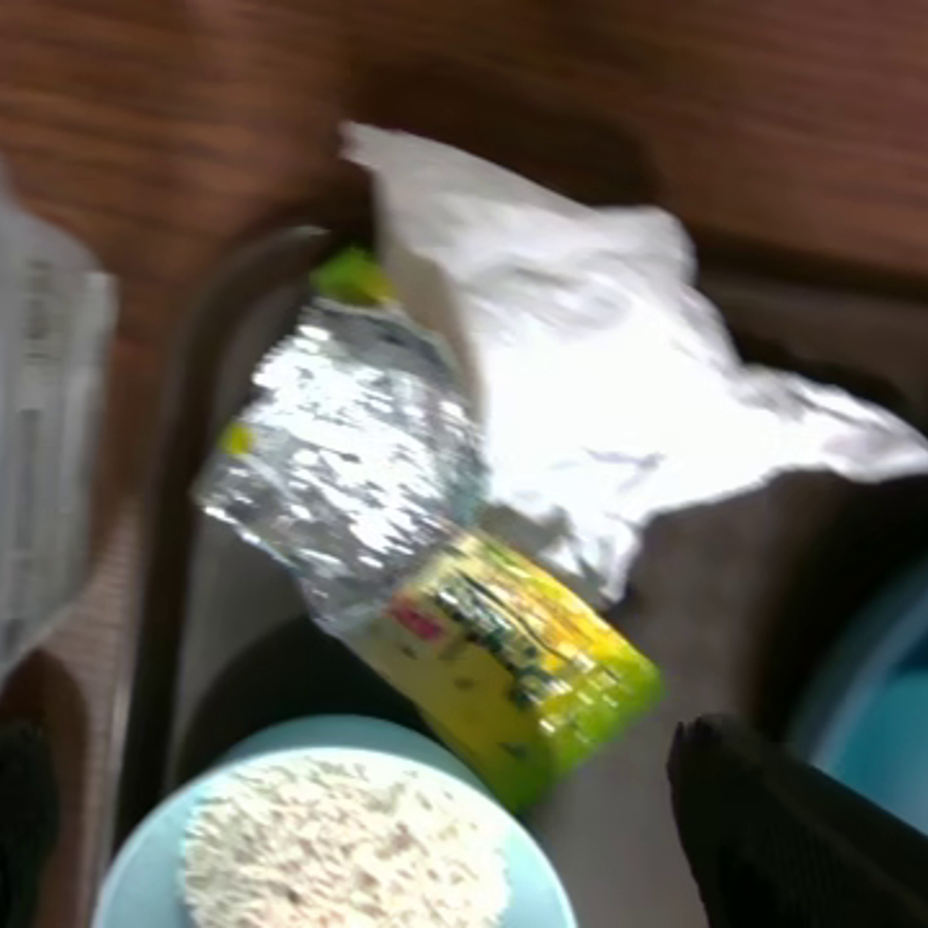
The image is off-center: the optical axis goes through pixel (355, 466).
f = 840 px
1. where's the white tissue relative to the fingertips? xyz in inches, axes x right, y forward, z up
(2.8, 4.7, 1.7)
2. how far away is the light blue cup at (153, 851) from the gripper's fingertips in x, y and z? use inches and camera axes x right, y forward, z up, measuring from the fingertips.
(-2.1, 4.9, -2.7)
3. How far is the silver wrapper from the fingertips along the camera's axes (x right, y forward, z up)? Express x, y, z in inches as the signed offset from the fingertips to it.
(-0.1, 4.8, 1.2)
